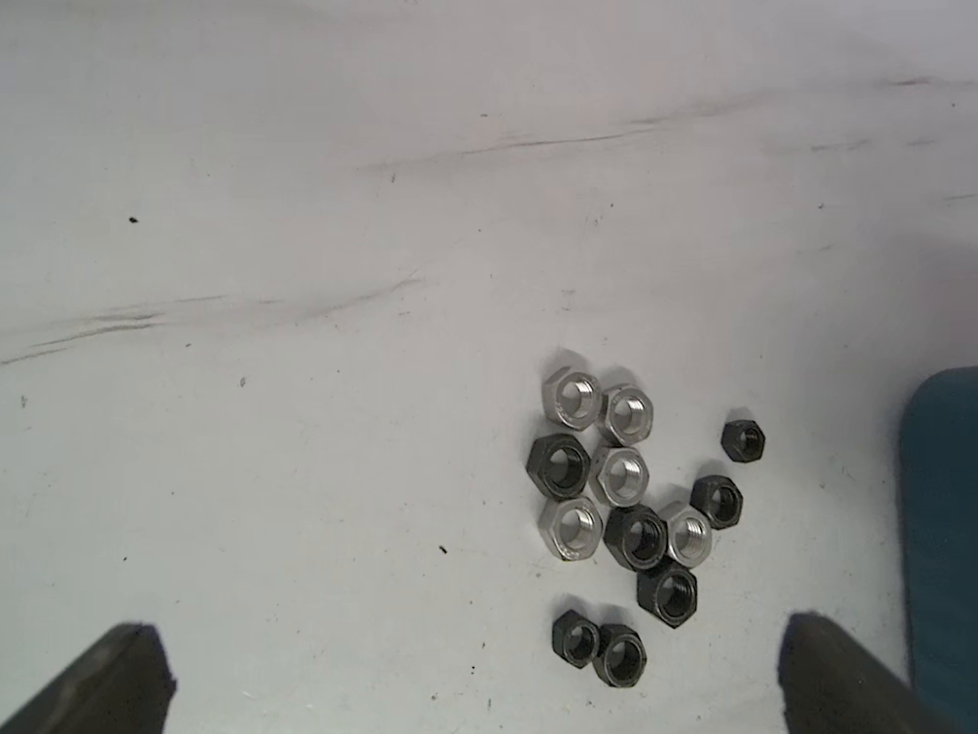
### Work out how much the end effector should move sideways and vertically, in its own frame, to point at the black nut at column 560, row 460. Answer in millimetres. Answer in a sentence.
To line the gripper up with the black nut at column 560, row 460 in its own frame, it should move 50 millimeters to the right and 108 millimeters down.

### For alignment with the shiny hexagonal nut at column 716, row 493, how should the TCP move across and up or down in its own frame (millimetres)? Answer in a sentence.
Shift 125 millimeters to the right and 133 millimeters down.

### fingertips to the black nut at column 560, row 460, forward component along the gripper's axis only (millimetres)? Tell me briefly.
158 millimeters from the fingertips.

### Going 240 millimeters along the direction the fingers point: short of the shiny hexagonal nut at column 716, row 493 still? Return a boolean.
False

